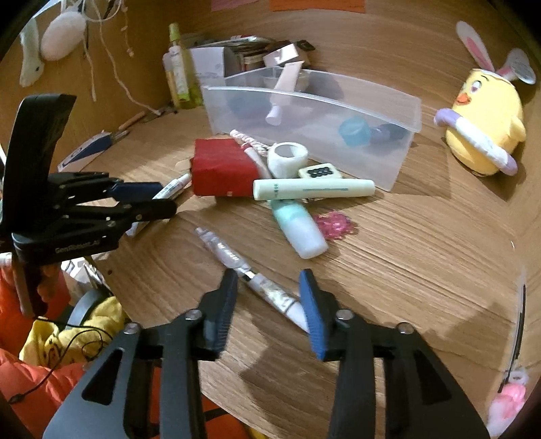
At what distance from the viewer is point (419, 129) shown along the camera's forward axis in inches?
4.71

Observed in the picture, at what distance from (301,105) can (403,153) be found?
0.104m

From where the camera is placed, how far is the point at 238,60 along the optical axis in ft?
1.049

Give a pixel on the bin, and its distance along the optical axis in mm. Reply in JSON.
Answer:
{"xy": [337, 134], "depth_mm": 174}

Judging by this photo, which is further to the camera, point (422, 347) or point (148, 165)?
point (148, 165)

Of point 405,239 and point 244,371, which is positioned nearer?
point 244,371

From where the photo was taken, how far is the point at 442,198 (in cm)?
17.0

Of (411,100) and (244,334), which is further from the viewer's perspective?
(411,100)

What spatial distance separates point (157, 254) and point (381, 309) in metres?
0.172

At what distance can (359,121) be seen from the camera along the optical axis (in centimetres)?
14.9

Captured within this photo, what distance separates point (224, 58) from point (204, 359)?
42.6cm

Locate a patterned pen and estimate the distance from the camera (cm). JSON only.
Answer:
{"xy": [256, 280], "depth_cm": 12.6}

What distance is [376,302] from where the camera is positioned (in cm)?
11.6

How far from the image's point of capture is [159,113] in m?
0.389

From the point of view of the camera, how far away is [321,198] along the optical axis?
0.531ft

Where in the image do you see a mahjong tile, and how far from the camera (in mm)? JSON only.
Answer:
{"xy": [320, 172], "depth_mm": 178}

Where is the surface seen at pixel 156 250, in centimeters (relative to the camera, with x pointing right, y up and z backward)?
(-9.3, -2.2, -15.7)

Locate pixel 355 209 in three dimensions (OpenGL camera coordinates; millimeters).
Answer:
(77, 13, -169)

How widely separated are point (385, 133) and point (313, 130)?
7.2cm

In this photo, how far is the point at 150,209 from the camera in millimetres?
152
